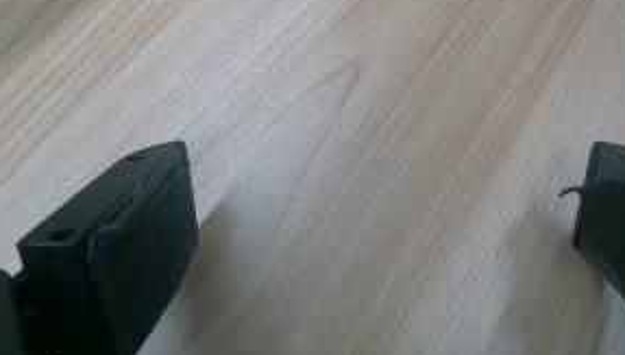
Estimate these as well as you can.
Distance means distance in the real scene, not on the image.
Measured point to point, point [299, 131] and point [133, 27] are 5.5 cm apart.
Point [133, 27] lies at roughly 12.8 cm from the camera.
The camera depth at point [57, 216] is 6.7 cm.
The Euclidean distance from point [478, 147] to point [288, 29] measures 5.8 cm.
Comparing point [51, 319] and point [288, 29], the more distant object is point [288, 29].
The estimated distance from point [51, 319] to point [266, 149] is 5.7 cm.
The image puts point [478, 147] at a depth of 10.7 cm.
